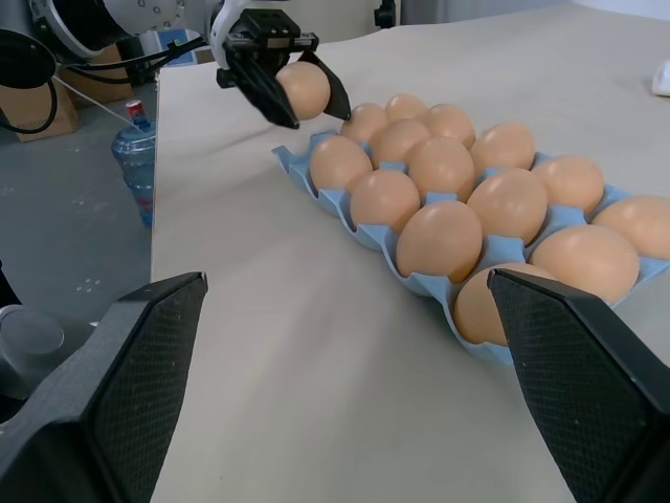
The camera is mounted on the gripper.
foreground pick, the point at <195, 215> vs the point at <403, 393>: the point at <403, 393>
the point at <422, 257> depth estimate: 20.0 cm
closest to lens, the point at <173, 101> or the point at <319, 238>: the point at <319, 238>
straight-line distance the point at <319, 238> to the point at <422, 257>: 11.3 cm
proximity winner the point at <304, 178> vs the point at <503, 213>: the point at <503, 213>
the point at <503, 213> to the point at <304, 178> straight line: 14.1 cm
